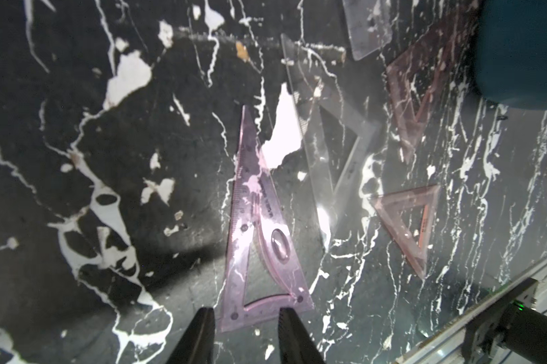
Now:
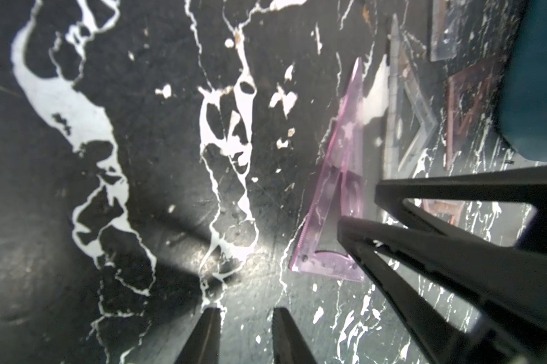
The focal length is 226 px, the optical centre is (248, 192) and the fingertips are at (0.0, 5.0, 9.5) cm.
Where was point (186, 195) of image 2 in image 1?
[75, 317]
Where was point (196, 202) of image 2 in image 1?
[89, 318]
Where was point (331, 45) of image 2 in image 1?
[203, 109]
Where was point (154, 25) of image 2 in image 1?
out of view
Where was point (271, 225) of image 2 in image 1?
[185, 302]
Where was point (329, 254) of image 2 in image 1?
[264, 300]
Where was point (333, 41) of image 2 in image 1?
[203, 103]
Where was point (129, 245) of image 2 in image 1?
out of view
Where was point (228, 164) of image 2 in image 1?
[112, 273]
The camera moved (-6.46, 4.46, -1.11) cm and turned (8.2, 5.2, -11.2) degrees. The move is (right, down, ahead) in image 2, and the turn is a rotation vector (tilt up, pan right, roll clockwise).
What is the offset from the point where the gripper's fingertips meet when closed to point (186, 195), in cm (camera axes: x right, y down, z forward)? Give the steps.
In image 1: (75, 317)
Lens distortion: small
Corrected for the turn = (75, 317) rotated by (-8.2, -5.2, 11.2) degrees = (-8, 330)
Shift in x = -8 - 186 = -194 px
Pixels from centre = -8 - 248 = -256 px
Depth = (focal length * move right - pixels from centre * move ahead) / shift = (226 * (-6.46) - (-256) * (-1.11)) / (-194) = (-1459.96 - 284.16) / (-194) = -1744.12 / (-194) = 9.0 cm
Right of the camera = (x - centre x) * depth / focal length = (186 - 248) * 9.0 / 226 = -2.5 cm
Down from the camera = (y - centre y) * depth / focal length = (195 - 192) * 9.0 / 226 = 0.1 cm
Offset = (right, down, depth) - fingertips = (-2.5, 0.1, 9.0) - (0.0, 5.0, 9.5) = (-2.5, -4.9, -0.5) cm
Is that point where the fingertips would close? no
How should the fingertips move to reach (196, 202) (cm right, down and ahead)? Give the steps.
In image 1: (89, 318)
Lens distortion: small
Corrected for the turn = (89, 318) rotated by (-8.2, -5.2, 11.2) degrees = (10, 334)
Shift in x = 10 - 196 = -186 px
Pixels from centre = 10 - 248 = -238 px
Depth = (focal length * move right - pixels from centre * move ahead) / shift = (226 * (-6.46) - (-238) * (-1.11)) / (-186) = (-1459.96 - 264.18) / (-186) = -1724.14 / (-186) = 9.3 cm
Right of the camera = (x - centre x) * depth / focal length = (196 - 248) * 9.3 / 226 = -2.1 cm
Down from the camera = (y - centre y) * depth / focal length = (202 - 192) * 9.3 / 226 = 0.4 cm
Offset = (right, down, depth) - fingertips = (-2.1, 0.4, 9.3) - (0.0, 5.0, 9.5) = (-2.1, -4.6, -0.2) cm
Is that point where the fingertips would close? no
